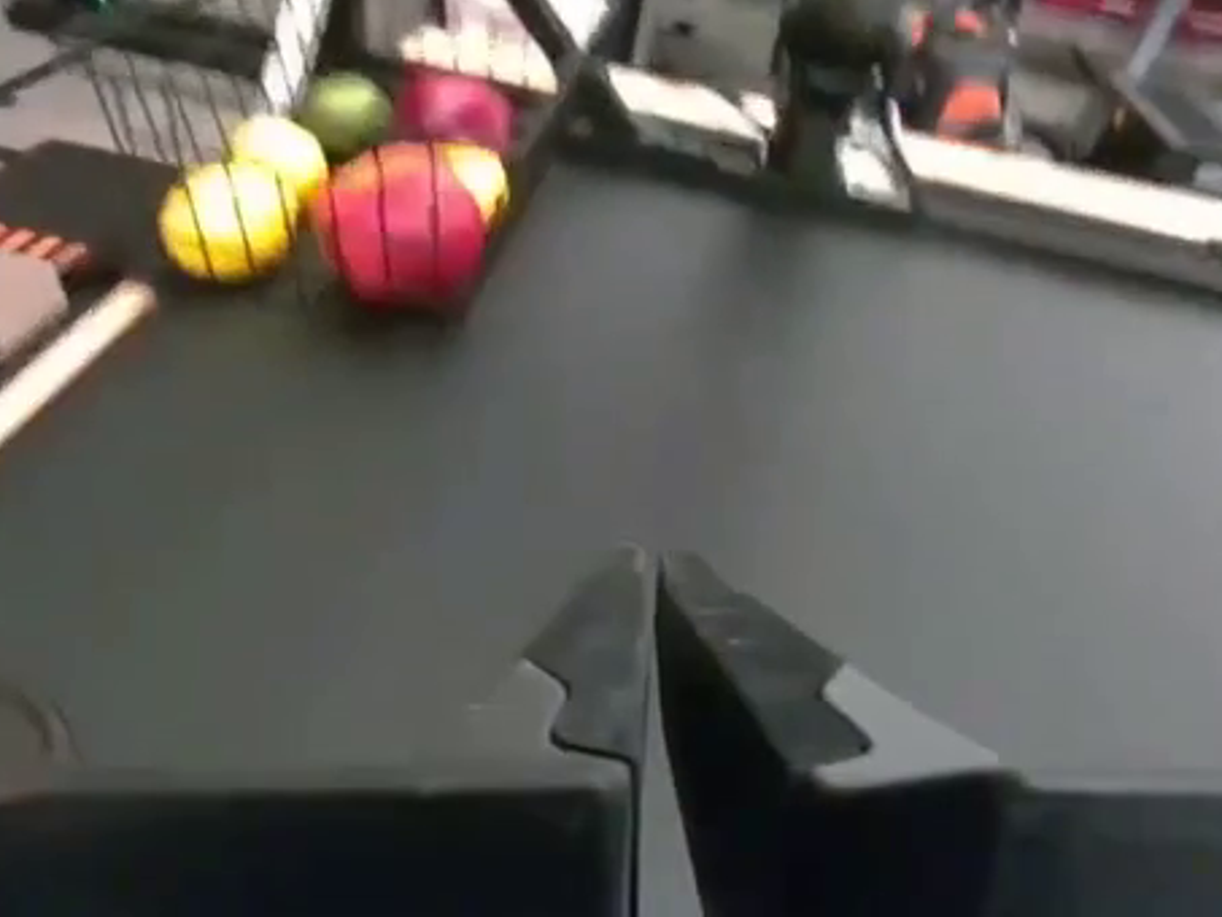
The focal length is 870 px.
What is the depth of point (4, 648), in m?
0.311
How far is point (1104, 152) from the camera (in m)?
2.112
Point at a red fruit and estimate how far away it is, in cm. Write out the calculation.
Location: (454, 109)
Endpoints: (398, 100), (512, 119)
Size in pixels = √((512 − 398)² + (119 − 100)²) = 116 px
True size ≈ 7.7 cm
Distance from the camera = focal length × true size ÷ size in pixels = 870 × 7.7 ÷ 116 = 57.8 cm
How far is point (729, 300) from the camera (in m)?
0.544
